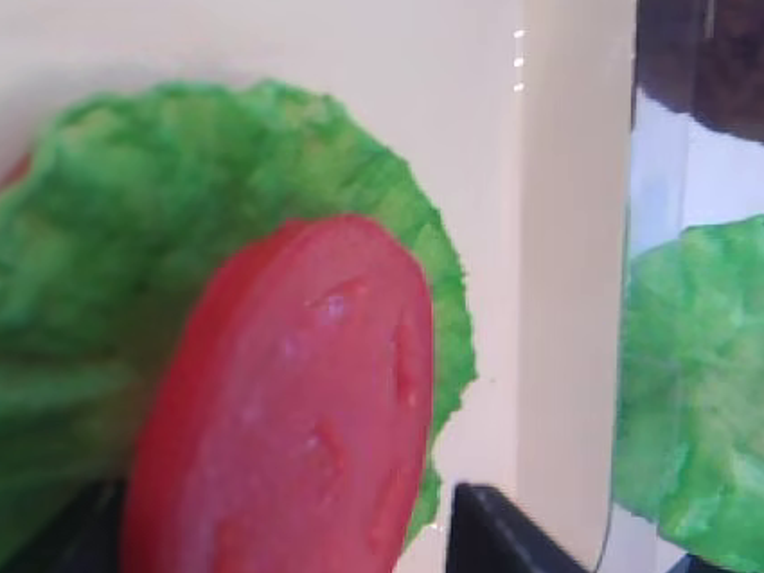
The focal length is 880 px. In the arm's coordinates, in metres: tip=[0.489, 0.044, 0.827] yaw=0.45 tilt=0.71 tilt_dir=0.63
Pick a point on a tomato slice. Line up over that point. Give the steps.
Tomato slice: at (286, 482)
Spot straight below the gripper: (294, 517)
Offset right in the image ≈ -0.001 m
Offset up in the image ≈ 0.006 m
Image right, in the arm's axes = (cos(yaw), sin(yaw)) = (cos(0.45), sin(0.45)) = (0.900, 0.435)
Image up, in the arm's axes = (-sin(yaw), cos(yaw)) = (-0.435, 0.900)
Move = offset right × image right + offset up × image up = -0.001 × (0.900, 0.435) + 0.006 × (-0.435, 0.900) = (-0.004, 0.005) m
Goal = tip + move = (0.489, 0.044) + (-0.004, 0.005) = (0.485, 0.049) m
Distance to move = √((-0.004)² + 0.005²) = 0.006 m
Lined up before moving (within 0.02 m)? 0.006 < 0.02, so yes
